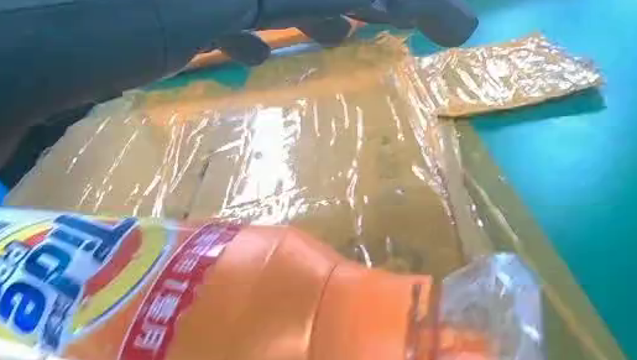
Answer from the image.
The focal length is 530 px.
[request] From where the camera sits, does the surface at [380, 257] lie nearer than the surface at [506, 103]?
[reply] Yes
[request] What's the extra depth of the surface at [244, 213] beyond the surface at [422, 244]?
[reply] 5.4 centimeters
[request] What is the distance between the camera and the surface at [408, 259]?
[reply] 25.4 centimeters
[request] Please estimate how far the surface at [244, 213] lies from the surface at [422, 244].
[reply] 11.0 centimeters
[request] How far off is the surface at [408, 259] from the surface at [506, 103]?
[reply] 18.2 centimeters
